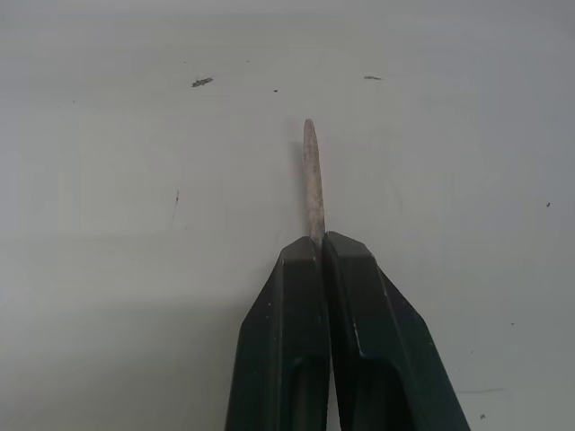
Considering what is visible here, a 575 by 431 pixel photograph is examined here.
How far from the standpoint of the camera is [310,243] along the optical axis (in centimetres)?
9.1

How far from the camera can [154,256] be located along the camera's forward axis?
0.317ft

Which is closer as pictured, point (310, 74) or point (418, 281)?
point (418, 281)

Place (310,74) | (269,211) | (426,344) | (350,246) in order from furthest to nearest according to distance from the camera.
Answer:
(310,74) > (269,211) > (350,246) > (426,344)

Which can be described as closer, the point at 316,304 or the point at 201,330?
the point at 316,304

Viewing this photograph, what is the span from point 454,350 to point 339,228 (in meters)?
0.044

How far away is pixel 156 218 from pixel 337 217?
53mm

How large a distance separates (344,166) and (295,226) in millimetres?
27

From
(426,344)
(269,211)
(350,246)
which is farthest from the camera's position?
(269,211)

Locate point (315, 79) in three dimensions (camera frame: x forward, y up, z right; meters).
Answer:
(0.129, 0.050, 0.011)

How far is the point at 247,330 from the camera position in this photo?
0.216ft

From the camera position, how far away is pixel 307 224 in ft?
0.340

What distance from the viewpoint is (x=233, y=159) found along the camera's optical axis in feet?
0.367

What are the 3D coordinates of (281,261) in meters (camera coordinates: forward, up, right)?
(0.079, -0.011, -0.001)

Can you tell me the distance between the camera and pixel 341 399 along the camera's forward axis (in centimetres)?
6.7

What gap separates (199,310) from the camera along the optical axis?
0.299ft

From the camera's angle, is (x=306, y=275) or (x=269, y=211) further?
(x=269, y=211)

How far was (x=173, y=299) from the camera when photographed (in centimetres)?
9.2

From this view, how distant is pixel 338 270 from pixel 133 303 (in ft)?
0.178

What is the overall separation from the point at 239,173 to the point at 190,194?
0.016 metres

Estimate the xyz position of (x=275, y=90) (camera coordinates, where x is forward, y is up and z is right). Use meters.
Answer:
(0.126, 0.044, -0.004)

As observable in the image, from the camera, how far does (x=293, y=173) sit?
0.111 metres

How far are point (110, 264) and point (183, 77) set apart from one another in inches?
2.78
